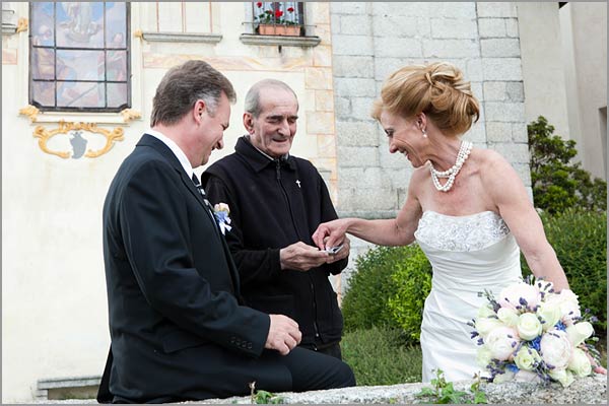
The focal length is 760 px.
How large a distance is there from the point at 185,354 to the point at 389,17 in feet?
29.6

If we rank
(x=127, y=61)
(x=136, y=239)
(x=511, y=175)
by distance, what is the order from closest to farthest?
1. (x=136, y=239)
2. (x=511, y=175)
3. (x=127, y=61)

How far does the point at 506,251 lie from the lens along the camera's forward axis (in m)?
3.80

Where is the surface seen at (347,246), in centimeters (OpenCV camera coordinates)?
(24, 24, 416)

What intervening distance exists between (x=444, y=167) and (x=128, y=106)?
23.0 ft

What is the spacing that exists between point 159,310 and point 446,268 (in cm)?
178

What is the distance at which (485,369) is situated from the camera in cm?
289

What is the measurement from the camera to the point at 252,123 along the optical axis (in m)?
4.15

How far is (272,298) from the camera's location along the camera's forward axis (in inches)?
155

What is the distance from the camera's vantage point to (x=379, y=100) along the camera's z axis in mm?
3957

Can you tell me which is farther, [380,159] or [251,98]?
[380,159]

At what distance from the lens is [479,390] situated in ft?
8.95

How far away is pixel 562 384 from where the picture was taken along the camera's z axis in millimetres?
2760

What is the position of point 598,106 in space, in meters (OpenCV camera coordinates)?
(6.71, -2.21, 17.42)

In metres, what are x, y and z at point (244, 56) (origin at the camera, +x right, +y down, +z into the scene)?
(-0.83, -2.02, 10.49)

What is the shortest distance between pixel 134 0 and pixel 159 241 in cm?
801

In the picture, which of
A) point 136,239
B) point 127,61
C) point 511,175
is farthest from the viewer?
point 127,61

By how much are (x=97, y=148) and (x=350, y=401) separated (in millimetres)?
7961

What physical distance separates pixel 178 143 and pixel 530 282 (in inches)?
60.7

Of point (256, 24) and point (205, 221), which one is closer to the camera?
point (205, 221)

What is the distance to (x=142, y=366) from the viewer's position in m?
2.74

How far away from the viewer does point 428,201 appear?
4047 mm

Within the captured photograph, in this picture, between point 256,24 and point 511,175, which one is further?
point 256,24
